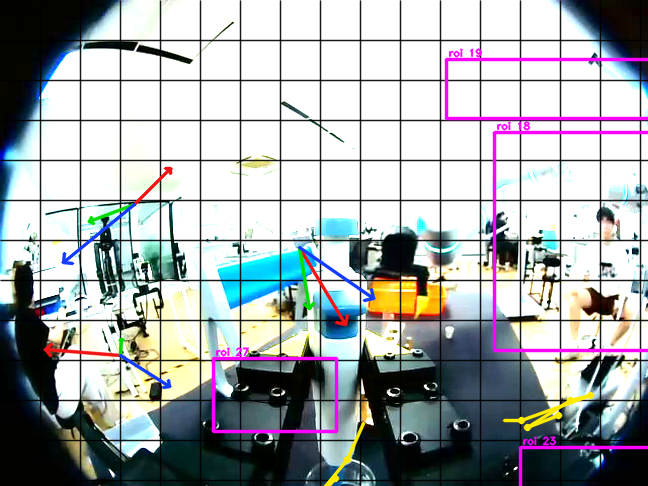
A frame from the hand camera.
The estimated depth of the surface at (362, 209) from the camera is 567 centimeters.
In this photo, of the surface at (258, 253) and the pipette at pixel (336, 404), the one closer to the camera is the pipette at pixel (336, 404).
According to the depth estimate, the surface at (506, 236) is 356 centimeters from the camera.
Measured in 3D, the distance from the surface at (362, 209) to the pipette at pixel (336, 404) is 578 centimeters.
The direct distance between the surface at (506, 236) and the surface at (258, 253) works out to 503 centimeters.
